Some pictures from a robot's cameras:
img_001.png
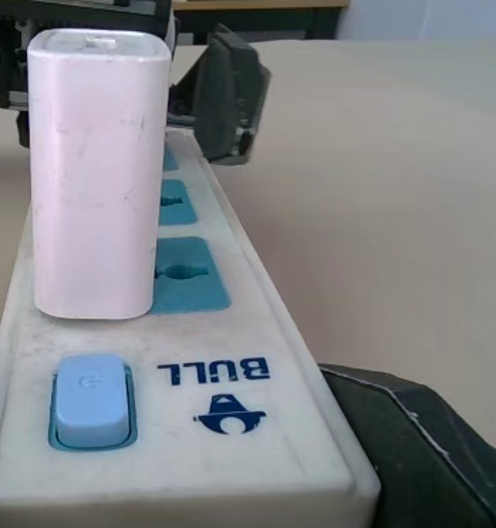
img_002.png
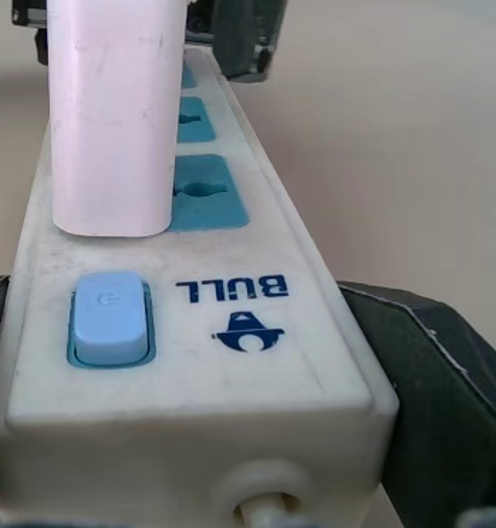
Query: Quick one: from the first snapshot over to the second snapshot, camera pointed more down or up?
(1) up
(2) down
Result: 2
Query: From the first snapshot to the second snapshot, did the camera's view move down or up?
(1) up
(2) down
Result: 2
